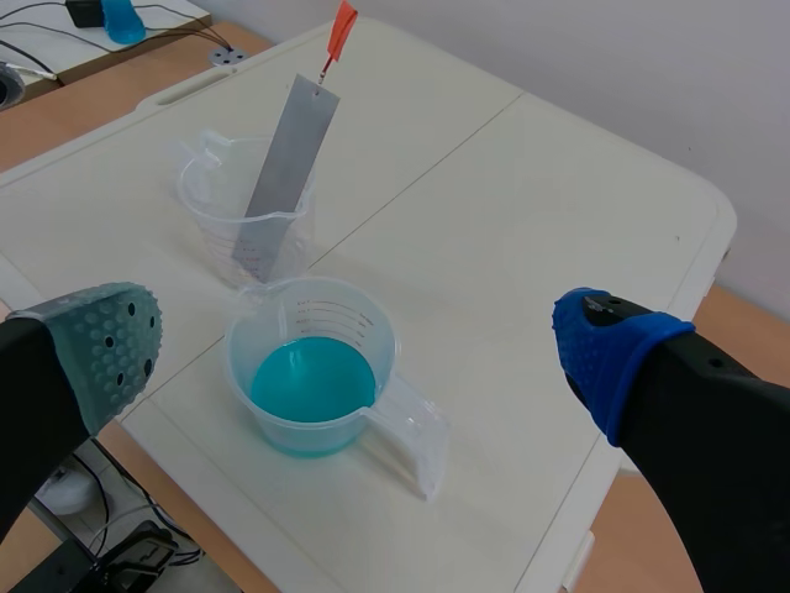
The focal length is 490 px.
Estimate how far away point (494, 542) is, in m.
0.292
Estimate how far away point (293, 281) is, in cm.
28.4
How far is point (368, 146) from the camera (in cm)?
49.2
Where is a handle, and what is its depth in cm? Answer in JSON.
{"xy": [410, 420], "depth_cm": 25.5}
